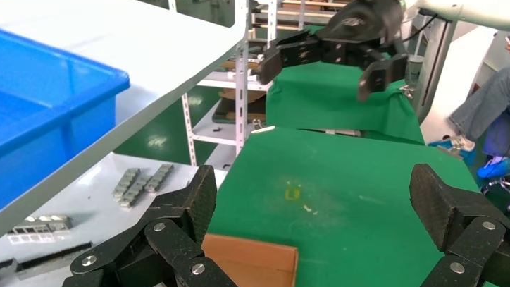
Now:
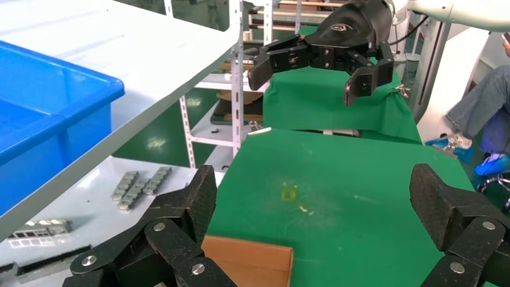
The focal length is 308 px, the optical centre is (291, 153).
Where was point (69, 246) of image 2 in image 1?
[69, 243]
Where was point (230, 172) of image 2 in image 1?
[233, 170]
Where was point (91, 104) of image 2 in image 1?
[95, 95]
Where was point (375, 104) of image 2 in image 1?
[379, 105]
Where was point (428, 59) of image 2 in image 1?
[432, 60]
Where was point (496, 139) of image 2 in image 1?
[499, 142]
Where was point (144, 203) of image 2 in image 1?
[145, 201]
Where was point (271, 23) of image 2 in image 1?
[275, 22]
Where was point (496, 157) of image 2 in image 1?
[498, 160]
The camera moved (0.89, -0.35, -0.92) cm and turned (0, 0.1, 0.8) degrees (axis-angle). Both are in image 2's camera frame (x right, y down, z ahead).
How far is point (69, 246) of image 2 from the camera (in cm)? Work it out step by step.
Match in image 1: (69, 243)
Lens distortion: small
With the camera's turn undone = (69, 243) rotated by (0, -0.1, -0.8) degrees = (69, 246)
Disparity in x = 69 − 69 = 0 px, too small to triangulate
Depth ≈ 69.0 cm
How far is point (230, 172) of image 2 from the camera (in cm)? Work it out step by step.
Match in image 1: (233, 170)
Lens distortion: small
With the camera's turn undone = (233, 170) rotated by (0, -0.1, -0.8) degrees = (233, 171)
Disparity in x = 233 − 230 = 3 px, too small to triangulate
Depth ≈ 76.4 cm
